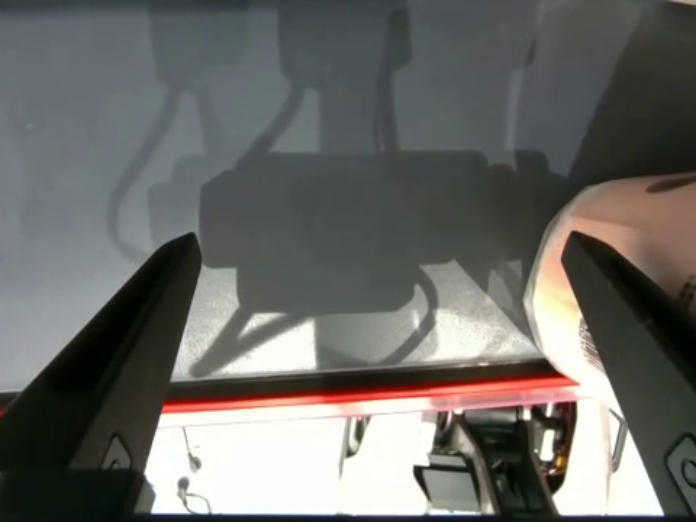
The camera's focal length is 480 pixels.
depth from camera for the spot at column 144, row 74
16.6 cm
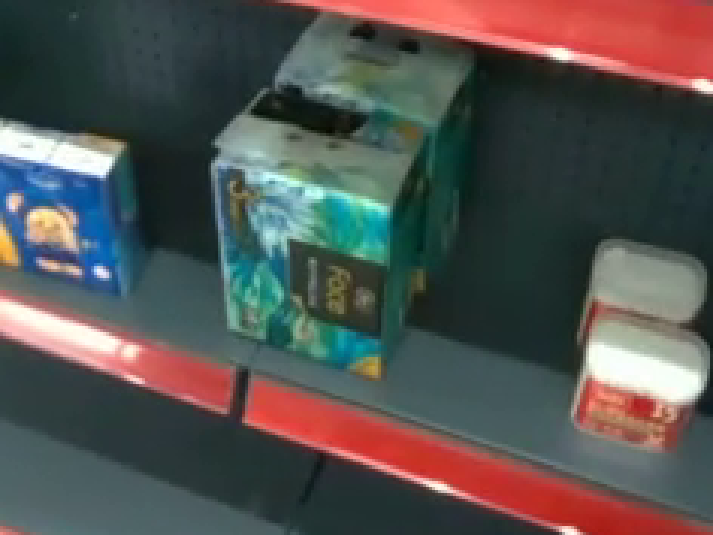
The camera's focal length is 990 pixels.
depth from camera for the spot at column 711, row 146
76.5 cm
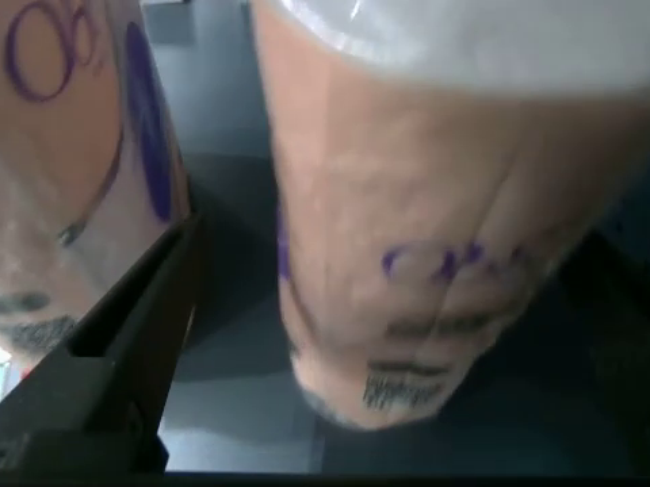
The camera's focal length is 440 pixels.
depth from camera for the spot at column 73, row 73
11.6 cm
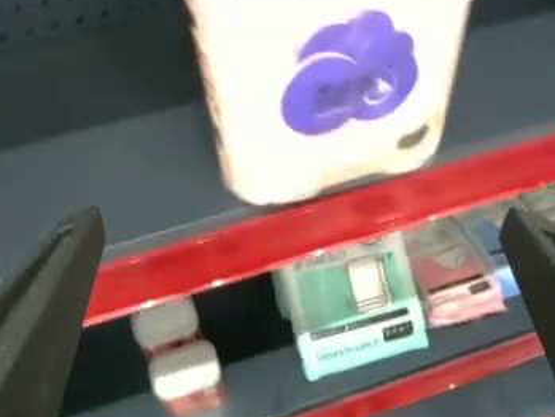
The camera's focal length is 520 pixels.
depth from camera for the spot at column 132, row 140
40.7 cm
